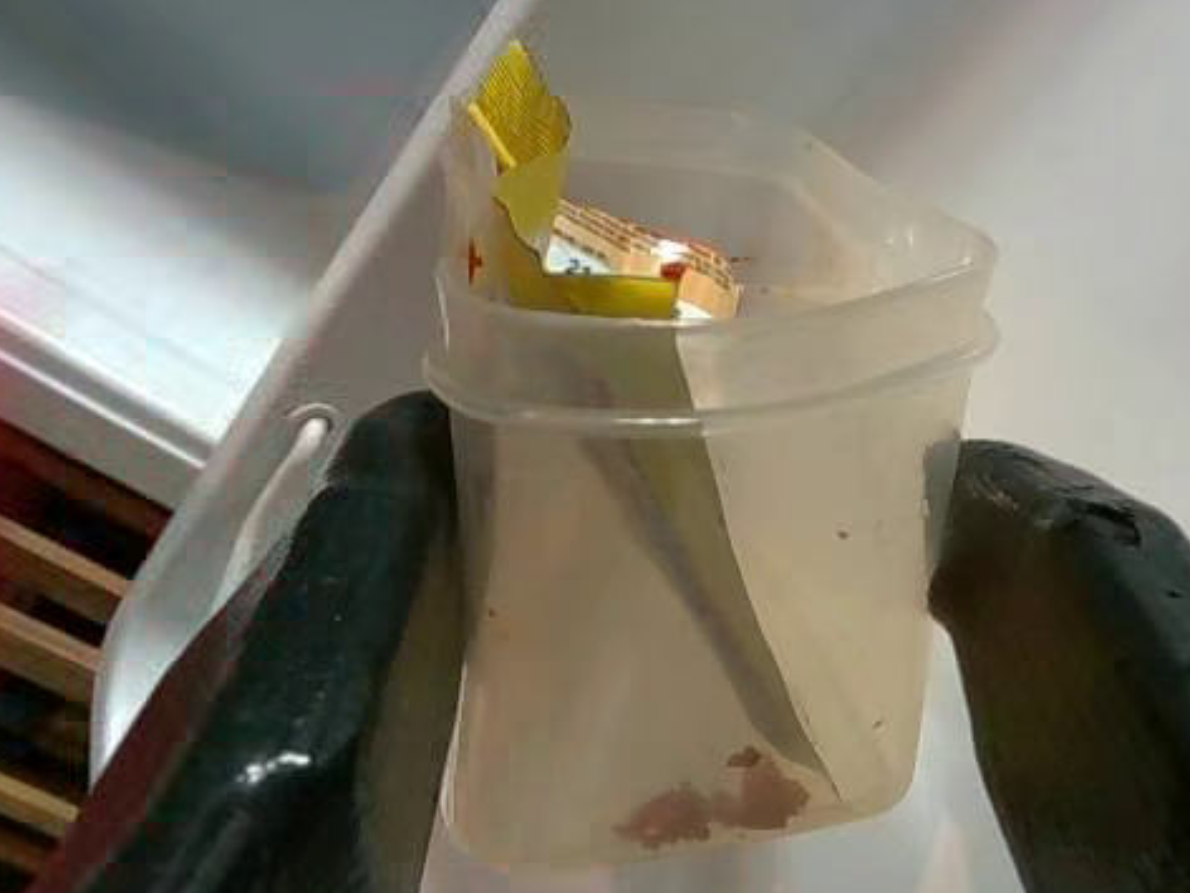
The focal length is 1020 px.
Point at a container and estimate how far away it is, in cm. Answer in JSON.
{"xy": [707, 503], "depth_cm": 8.5}
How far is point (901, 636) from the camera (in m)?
0.098
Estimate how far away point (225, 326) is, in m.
0.356
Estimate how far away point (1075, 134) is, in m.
0.131
